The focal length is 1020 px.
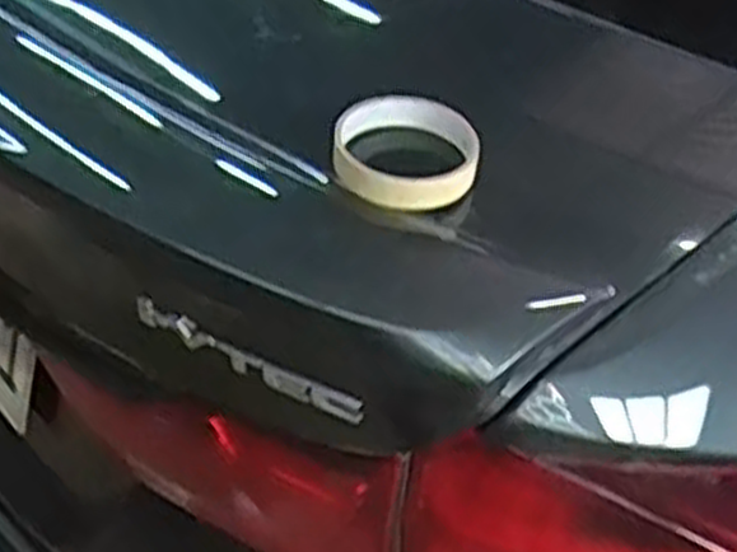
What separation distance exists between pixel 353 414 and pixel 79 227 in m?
0.18

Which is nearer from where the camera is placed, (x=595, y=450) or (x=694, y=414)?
(x=595, y=450)

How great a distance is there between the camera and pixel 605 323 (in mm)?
535

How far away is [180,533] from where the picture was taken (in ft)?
2.45

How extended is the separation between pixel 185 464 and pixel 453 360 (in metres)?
0.25

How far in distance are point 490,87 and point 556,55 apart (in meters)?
0.13

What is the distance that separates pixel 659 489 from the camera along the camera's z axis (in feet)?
1.80

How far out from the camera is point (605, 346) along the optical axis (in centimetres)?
53.8

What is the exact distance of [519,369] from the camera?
51.3 centimetres

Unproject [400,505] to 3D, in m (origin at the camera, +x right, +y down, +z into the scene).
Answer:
(0.018, 0.132, 0.586)

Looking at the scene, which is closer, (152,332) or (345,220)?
(345,220)

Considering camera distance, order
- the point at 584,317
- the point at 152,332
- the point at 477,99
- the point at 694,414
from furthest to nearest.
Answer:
the point at 477,99
the point at 694,414
the point at 152,332
the point at 584,317

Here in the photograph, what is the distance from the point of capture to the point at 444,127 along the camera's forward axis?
0.61 metres

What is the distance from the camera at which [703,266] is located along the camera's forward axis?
0.56 m

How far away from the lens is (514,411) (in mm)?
522

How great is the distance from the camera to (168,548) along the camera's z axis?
2.486ft

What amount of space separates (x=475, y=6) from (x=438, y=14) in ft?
0.21

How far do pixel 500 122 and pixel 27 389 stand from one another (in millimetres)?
1169

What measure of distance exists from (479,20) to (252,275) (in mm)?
1301

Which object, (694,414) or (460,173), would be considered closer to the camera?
(460,173)

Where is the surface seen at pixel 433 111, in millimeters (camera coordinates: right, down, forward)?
(39, -98, 605)

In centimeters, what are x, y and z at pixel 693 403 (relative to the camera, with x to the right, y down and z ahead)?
(26.3, 10.4, 81.8)

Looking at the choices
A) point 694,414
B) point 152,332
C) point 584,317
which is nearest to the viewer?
point 584,317
